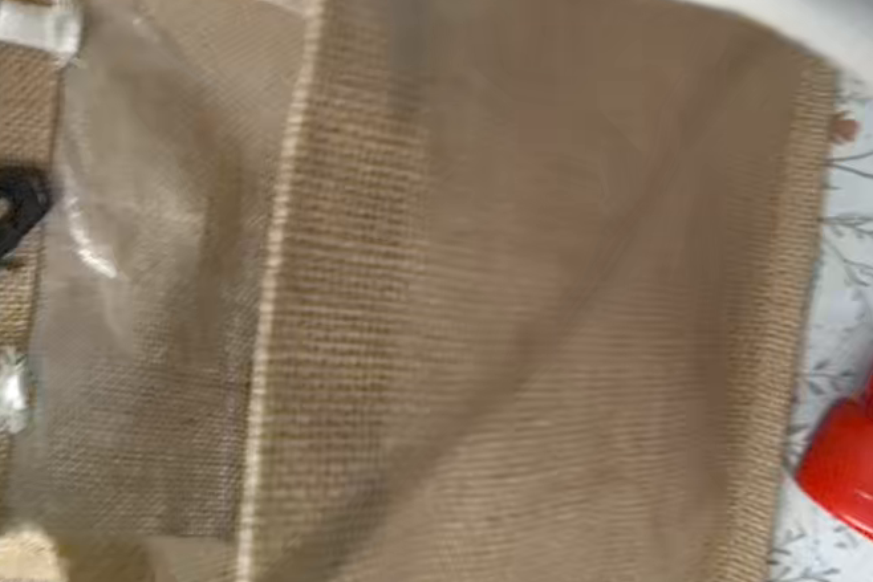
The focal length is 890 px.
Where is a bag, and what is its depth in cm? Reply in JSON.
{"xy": [401, 296], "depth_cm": 17.5}
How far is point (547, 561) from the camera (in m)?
0.214
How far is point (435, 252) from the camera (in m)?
0.181
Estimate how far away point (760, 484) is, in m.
0.307
